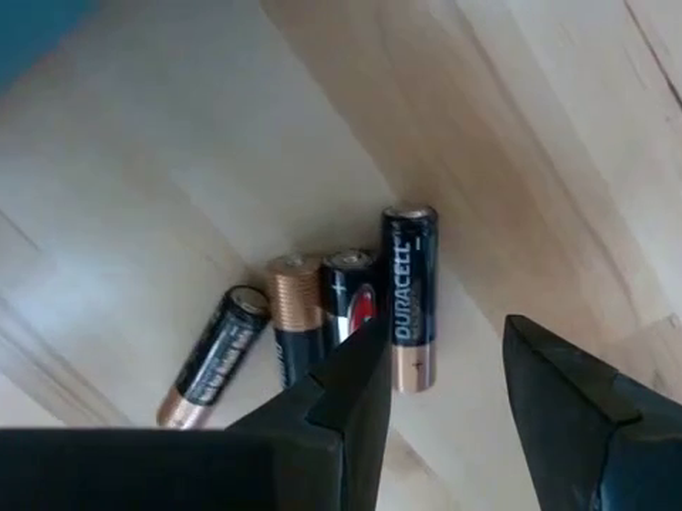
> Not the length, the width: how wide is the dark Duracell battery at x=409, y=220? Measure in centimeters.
1.2 cm
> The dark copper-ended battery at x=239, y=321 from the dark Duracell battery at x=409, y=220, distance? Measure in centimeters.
5.1 cm
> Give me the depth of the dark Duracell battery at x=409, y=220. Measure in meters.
0.105 m
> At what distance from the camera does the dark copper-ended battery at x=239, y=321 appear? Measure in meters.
0.117 m
